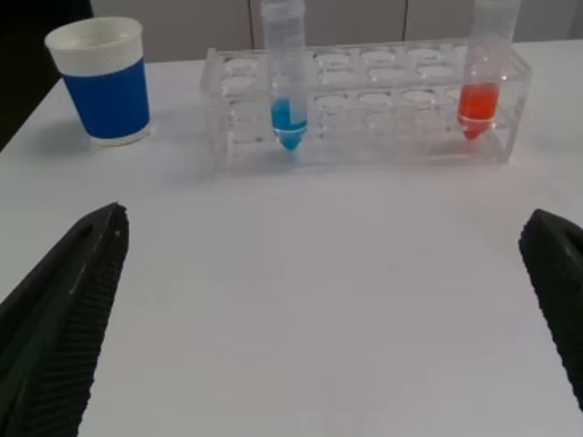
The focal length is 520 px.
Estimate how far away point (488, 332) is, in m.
0.284
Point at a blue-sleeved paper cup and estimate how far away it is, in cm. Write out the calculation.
Location: (102, 86)
Edge pixels: (91, 20), (103, 143)
Size in pixels = sqrt((103 - 91)**2 + (143 - 20)**2) = 124 px
Real size ~ 10.6 cm
Distance = focal length * real size / size in pixels = 520 * 10.6 / 124 = 44.5 cm
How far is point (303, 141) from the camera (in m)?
0.412
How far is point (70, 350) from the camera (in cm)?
8.8
